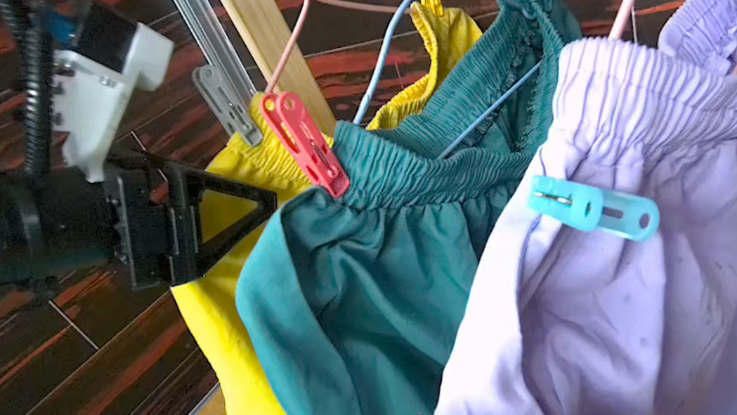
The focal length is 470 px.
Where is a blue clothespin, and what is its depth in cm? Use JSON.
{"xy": [589, 207], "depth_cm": 14.8}
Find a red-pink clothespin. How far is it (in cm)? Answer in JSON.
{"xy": [289, 119], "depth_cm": 23.0}
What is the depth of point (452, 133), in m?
0.358
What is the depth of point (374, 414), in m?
0.297
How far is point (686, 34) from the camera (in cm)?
27.9
